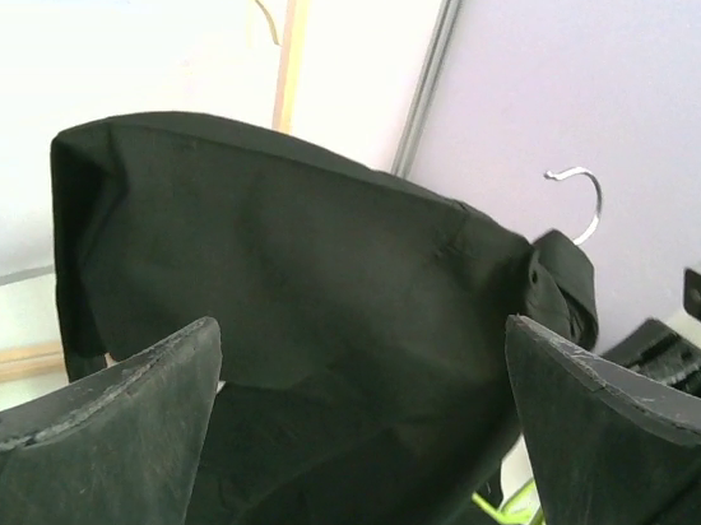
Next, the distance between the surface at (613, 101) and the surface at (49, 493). about 33.9 in
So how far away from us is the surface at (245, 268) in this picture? about 9.6 in
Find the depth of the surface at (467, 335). about 10.6 in
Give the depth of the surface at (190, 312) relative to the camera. about 9.6 in
